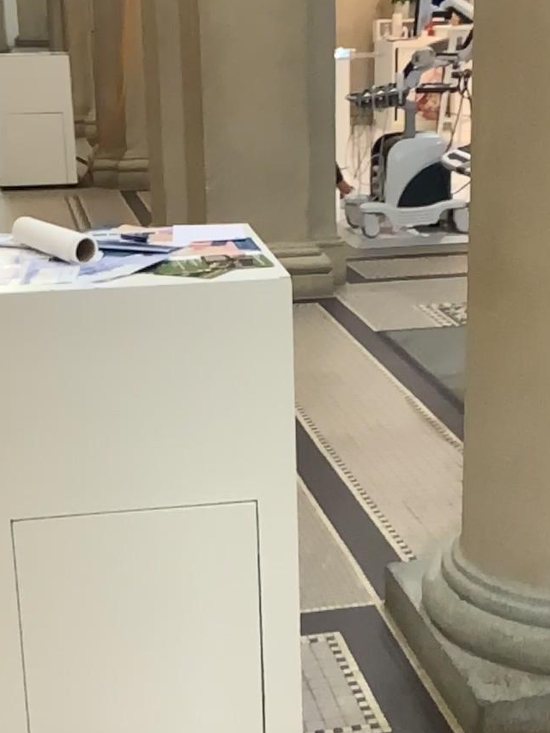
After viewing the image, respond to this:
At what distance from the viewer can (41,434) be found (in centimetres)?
244

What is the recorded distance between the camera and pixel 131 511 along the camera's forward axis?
8.21 ft

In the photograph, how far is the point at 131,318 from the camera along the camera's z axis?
2.41m

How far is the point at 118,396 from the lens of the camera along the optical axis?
96.2 inches

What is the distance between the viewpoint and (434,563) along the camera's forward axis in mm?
3039

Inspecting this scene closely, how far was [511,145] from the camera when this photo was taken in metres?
2.66

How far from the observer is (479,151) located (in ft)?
8.88

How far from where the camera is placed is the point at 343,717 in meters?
2.87

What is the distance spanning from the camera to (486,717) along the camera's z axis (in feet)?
9.17
